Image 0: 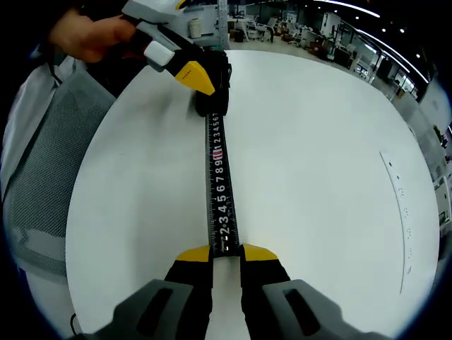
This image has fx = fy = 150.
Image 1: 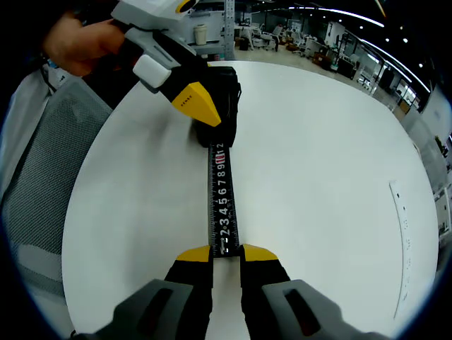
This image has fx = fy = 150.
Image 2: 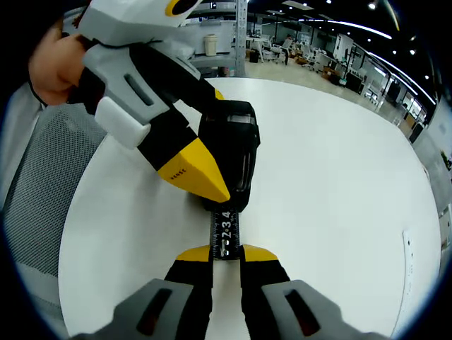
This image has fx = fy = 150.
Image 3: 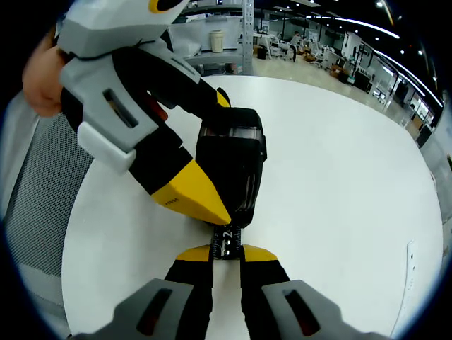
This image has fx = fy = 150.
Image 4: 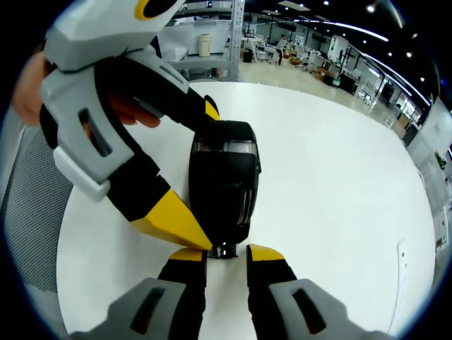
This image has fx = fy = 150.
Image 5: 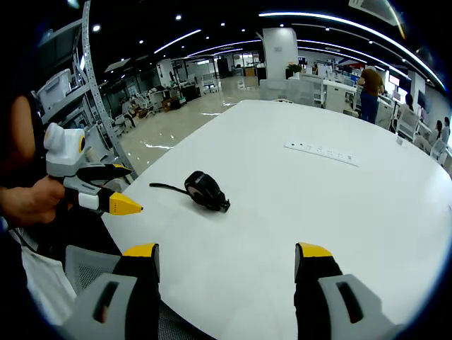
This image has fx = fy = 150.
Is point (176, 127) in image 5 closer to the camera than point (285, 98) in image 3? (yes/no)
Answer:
No.
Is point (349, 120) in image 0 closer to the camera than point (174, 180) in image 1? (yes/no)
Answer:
No.
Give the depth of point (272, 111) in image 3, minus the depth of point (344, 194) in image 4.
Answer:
7.4 centimetres.
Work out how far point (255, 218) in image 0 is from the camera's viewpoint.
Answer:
14.0 centimetres.
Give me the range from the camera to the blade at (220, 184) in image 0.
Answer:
13.8 centimetres.
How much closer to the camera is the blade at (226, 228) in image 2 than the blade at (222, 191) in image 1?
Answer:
2.0 centimetres.
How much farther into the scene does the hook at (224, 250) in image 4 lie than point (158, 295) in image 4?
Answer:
6.7 centimetres.
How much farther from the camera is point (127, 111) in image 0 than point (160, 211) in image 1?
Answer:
8.8 centimetres.
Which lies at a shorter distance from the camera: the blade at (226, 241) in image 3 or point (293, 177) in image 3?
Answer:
The blade at (226, 241) in image 3.
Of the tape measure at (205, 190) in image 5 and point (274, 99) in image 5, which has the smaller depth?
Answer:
The tape measure at (205, 190) in image 5.
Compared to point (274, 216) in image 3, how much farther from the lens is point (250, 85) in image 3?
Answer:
16.3 centimetres.
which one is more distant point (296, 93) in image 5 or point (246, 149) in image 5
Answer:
Point (296, 93) in image 5.
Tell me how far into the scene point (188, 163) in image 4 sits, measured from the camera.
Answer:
18.4 centimetres.
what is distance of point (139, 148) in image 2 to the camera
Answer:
7.3 centimetres.
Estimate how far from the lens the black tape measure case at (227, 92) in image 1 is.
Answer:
13.4 centimetres.
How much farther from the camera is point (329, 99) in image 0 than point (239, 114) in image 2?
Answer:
14.2 centimetres.
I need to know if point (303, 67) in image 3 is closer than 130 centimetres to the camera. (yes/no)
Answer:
No.
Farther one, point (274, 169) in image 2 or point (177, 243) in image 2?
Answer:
Point (274, 169) in image 2.
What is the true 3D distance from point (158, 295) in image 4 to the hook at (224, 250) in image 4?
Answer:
7.3 centimetres.
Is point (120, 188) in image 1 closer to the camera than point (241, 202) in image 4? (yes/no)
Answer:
No.
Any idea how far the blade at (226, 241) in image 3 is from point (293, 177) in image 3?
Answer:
10.8 centimetres.
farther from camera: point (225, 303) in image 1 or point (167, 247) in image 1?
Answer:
Point (167, 247) in image 1.
